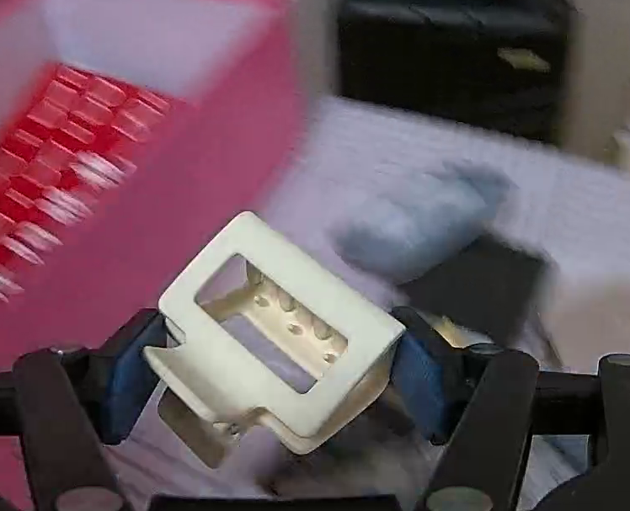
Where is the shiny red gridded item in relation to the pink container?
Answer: Inside it
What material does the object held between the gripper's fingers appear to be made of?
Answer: Cream-coloured plastic
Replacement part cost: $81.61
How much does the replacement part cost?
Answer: The replacement part costs $81.61.
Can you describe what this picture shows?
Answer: A gripper holds a cream plastic frame-like piece above a pale surface, with a pink container on the left and blurry blue-grey and black items behind.
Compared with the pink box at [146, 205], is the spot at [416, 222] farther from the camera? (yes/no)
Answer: yes
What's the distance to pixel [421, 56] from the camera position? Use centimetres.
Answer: 84.7 centimetres
